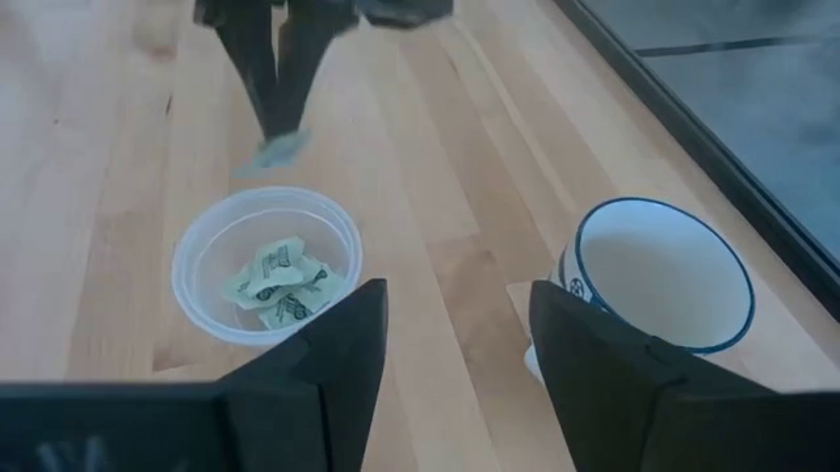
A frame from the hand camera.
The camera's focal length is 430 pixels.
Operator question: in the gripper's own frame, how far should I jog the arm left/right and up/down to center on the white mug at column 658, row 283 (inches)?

The sideways and vertical offset from the gripper's axis to the white mug at column 658, row 283 is 4.9 in to the right and 2.1 in down.

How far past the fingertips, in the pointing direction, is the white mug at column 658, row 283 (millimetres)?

119 mm in the pointing direction.

